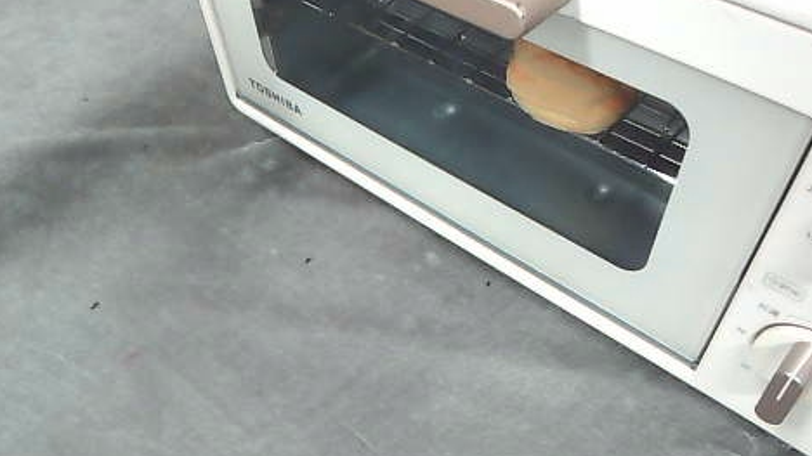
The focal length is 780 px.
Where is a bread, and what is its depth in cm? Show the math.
Location: (564, 94)
Endpoints: (507, 69), (618, 119)
Size in the image = √((618 − 507)² + (119 − 69)²) = 122 px
Physical size ≈ 4.8 cm
Depth = focal length × physical size ÷ size in the image = 780 × 4.8 ÷ 122 = 30.7 cm
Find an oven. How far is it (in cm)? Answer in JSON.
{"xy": [710, 175], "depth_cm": 25.6}
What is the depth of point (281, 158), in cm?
48.2
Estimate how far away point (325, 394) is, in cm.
39.0
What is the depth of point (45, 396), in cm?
41.2
